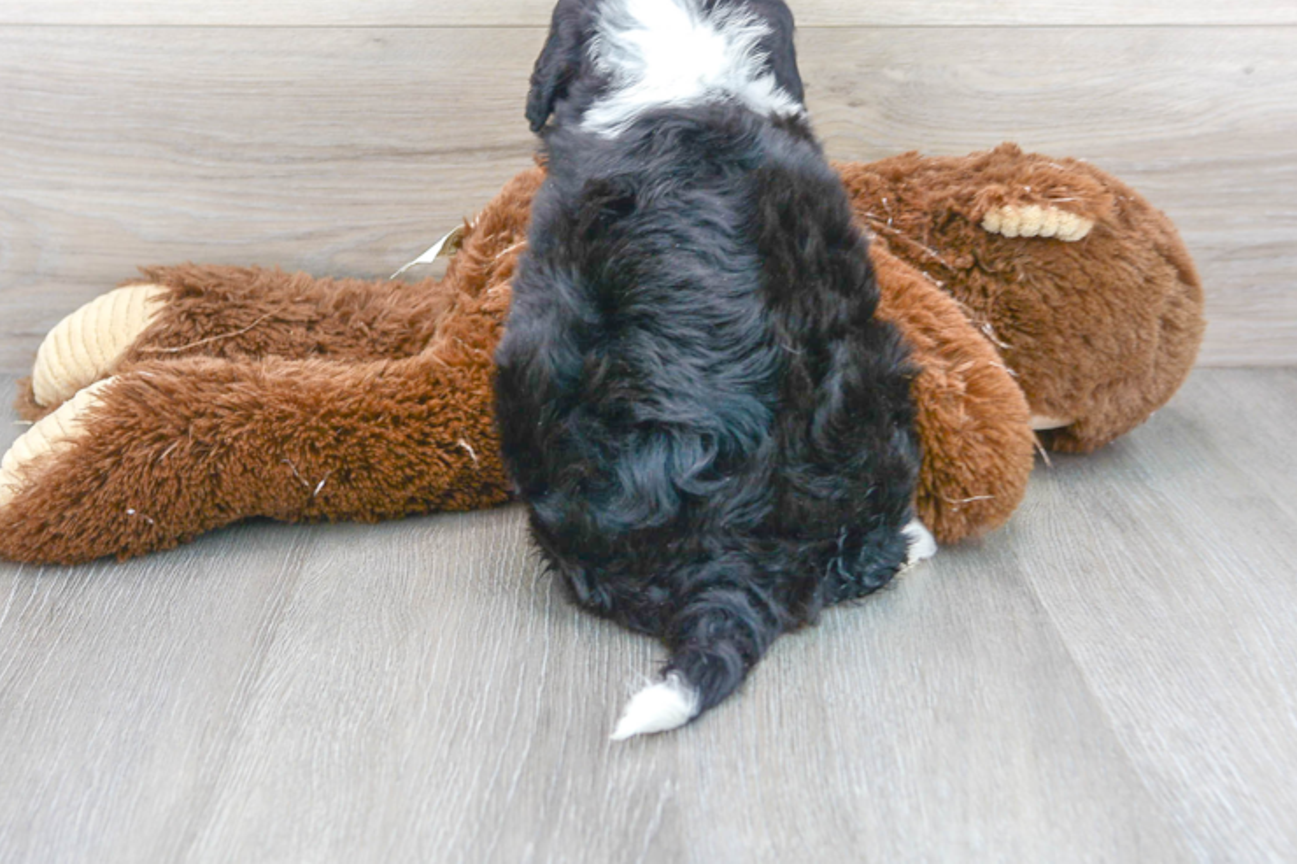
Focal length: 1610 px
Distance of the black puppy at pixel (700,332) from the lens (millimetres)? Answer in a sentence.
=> The black puppy at pixel (700,332) is at a depth of 574 mm.
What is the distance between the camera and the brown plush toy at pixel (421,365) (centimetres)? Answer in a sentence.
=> The brown plush toy at pixel (421,365) is at a depth of 65.8 cm.
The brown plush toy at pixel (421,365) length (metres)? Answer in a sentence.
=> The real-world length of the brown plush toy at pixel (421,365) comes to approximately 0.497 m.
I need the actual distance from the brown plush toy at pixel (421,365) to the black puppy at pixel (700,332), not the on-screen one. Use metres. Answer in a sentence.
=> The segment joining the brown plush toy at pixel (421,365) and the black puppy at pixel (700,332) has a length of 0.143 m.
